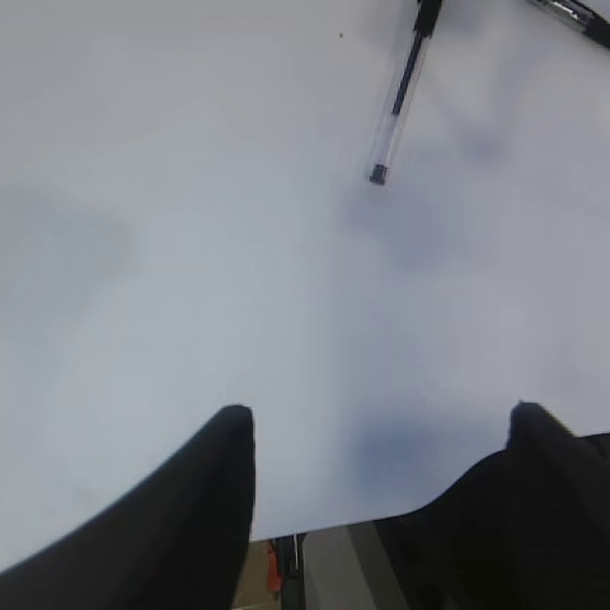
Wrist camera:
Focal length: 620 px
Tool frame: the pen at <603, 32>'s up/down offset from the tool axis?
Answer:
up 78 millimeters
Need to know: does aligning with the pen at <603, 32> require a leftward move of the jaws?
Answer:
no
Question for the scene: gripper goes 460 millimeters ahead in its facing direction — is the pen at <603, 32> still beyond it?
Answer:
no
